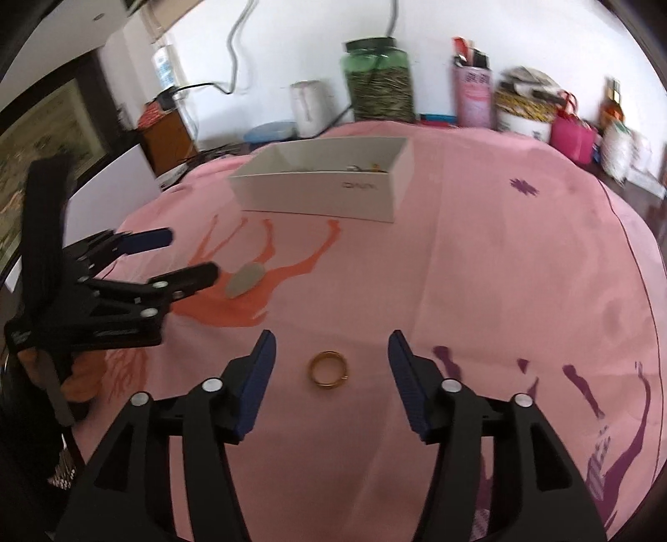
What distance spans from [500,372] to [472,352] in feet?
0.068

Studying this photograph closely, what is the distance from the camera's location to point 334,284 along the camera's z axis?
0.177 meters

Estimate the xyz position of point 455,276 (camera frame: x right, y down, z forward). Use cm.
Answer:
(8.2, 0.2, 15.7)

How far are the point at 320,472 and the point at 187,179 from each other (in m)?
0.502

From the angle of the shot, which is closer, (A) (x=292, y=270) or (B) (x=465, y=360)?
(B) (x=465, y=360)

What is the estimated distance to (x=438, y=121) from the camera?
14.61 inches

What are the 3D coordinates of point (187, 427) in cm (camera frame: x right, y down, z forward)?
(-3.7, 3.9, 4.9)

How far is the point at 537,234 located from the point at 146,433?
26.0cm

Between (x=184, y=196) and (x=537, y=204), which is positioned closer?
(x=537, y=204)

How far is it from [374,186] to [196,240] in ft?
0.680

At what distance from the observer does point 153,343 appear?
0.339 ft

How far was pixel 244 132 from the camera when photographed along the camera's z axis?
56.5 cm

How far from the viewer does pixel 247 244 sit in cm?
23.6

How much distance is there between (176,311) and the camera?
0.637 ft

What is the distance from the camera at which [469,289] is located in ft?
0.483

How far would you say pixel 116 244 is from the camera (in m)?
0.155

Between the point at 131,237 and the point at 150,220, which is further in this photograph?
the point at 150,220

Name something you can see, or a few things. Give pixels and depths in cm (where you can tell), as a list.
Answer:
- gold ring (328, 368)
- white cardboard box (325, 194): 21.7 cm
- pale oval stone (246, 280): 19.9 cm
